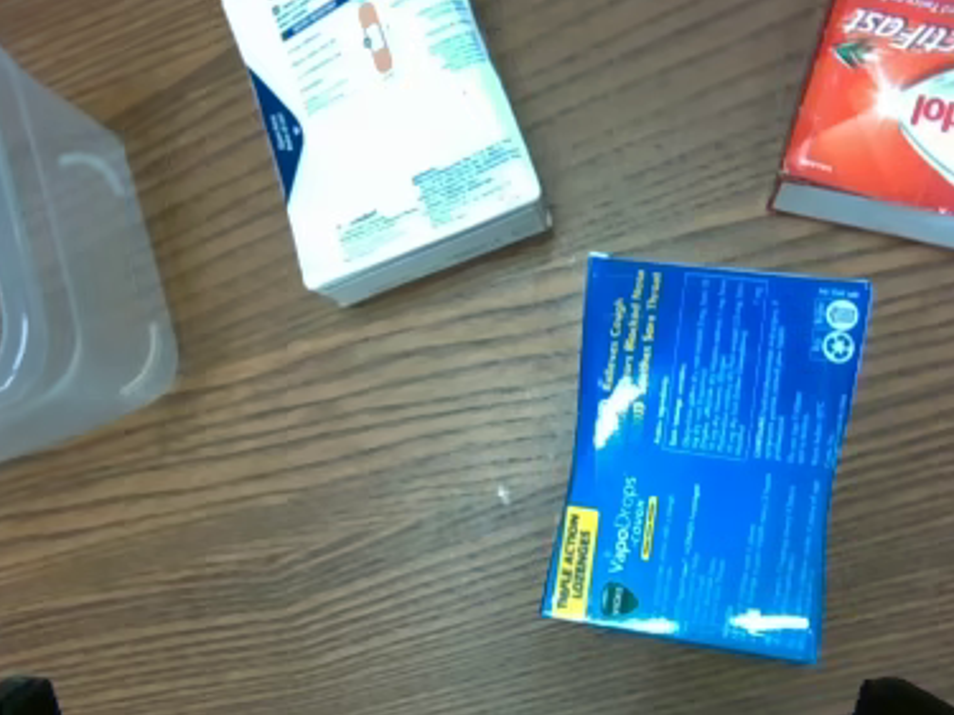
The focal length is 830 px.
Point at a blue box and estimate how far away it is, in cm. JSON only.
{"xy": [723, 347], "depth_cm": 23.9}
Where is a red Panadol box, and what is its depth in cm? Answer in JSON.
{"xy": [950, 57], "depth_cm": 23.1}
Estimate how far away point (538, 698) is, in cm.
27.8
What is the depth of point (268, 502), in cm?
30.2
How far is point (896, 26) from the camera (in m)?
0.234
